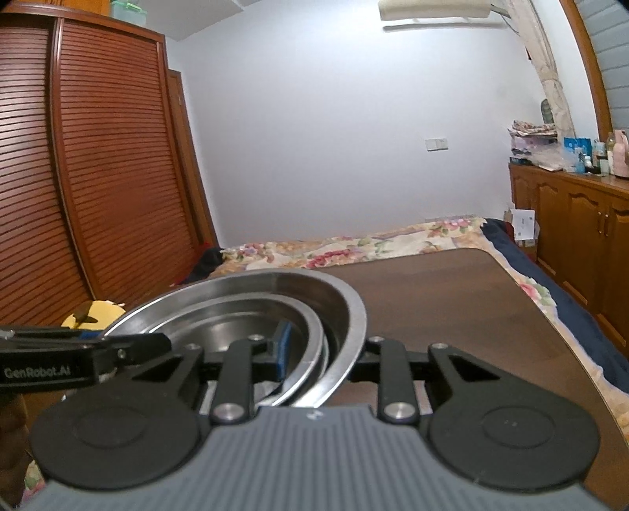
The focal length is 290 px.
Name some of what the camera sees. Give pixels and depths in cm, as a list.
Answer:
- small bowl (236, 315): 18.2 cm
- large bowl (315, 291): 17.8 cm
- slatted wardrobe (98, 177): 82.1 cm

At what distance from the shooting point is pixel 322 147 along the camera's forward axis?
2.009 m

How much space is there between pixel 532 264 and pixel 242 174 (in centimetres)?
204.1

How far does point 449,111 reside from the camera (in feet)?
5.656

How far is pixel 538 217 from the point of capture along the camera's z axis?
4.680 feet

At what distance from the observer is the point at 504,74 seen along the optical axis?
1495mm

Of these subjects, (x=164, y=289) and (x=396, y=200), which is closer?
(x=164, y=289)

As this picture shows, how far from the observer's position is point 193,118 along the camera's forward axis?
6.900 feet

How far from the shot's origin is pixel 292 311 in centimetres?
16.4

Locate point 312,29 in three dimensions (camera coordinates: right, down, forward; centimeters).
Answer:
(-3.2, -171.2, 168.2)

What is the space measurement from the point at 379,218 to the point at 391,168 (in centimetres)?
38.2

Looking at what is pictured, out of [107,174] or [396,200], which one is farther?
[396,200]

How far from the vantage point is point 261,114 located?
1.998 meters

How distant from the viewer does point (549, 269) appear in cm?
136.0

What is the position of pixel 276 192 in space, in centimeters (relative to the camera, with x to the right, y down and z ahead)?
(-31.4, -50.9, 219.4)

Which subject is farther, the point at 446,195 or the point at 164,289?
the point at 446,195

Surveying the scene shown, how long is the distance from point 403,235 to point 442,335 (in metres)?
1.162

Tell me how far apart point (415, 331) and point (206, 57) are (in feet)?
8.558
